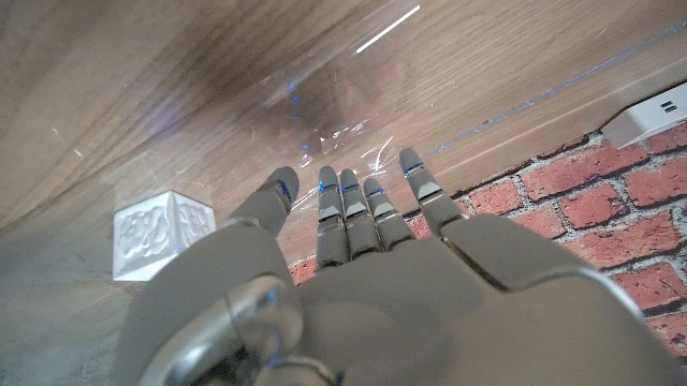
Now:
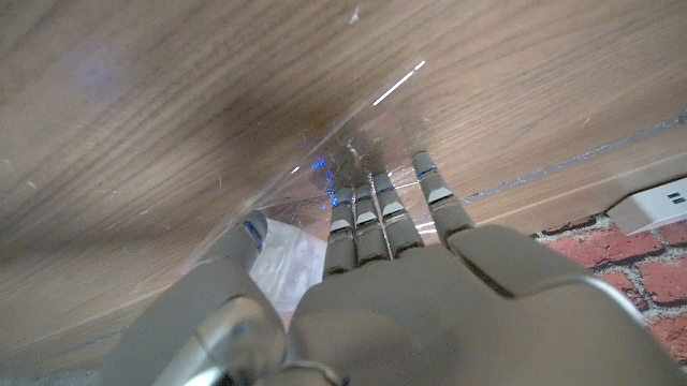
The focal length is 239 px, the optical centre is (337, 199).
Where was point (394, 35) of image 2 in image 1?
out of view
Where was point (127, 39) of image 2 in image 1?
out of view
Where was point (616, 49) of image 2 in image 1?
out of view
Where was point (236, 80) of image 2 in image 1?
out of view
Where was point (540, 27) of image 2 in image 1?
out of view
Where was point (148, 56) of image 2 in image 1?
out of view
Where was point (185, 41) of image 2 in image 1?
out of view
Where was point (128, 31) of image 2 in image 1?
out of view
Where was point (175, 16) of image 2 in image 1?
out of view
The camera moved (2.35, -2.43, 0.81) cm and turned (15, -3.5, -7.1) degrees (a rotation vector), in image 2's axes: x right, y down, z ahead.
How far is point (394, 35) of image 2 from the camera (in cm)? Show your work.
Same point in image 1: out of view, so can't triangulate
Estimated depth ≈ 8.7 cm
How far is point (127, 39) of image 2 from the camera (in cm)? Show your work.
Same point in image 1: out of view, so can't triangulate
Estimated depth ≈ 7.4 cm
